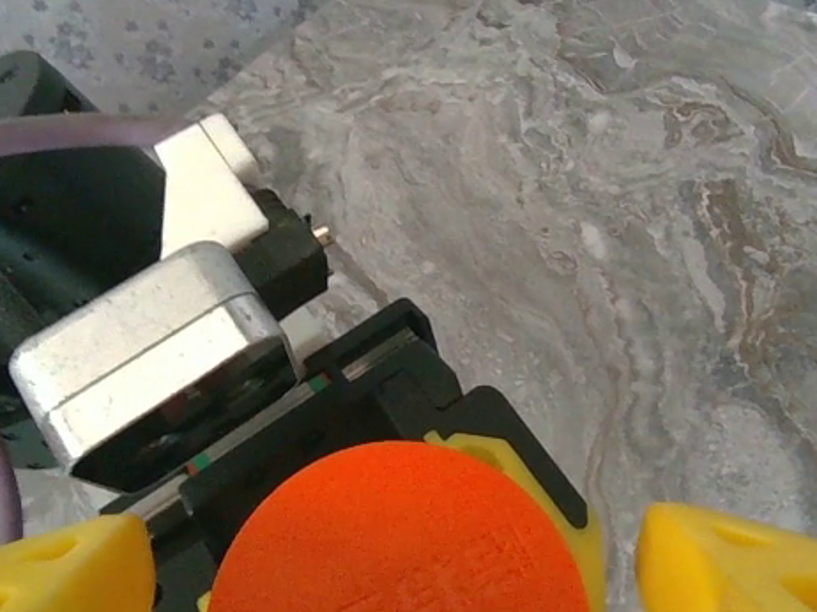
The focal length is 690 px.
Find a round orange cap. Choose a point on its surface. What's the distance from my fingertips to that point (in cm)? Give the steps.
Where the fingertips would meet: pixel (393, 541), depth ≈ 9.3 cm
Round orange cap: pixel (402, 581), depth ≈ 8.5 cm
Ahead = object depth - fingertip depth = 8.5 - 9.3 = -0.8 cm
Right of the fingertips ≈ 0.1 cm
Down from the fingertips ≈ 0.2 cm
Straight-line distance = sqrt(ahead^2 + right^2 + down^2) = sqrt((-0.8)^2 + 0.1^2 + 0.2^2) = 0.8 cm
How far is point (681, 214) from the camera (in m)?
0.448
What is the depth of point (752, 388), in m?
0.371
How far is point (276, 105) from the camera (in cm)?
66.7
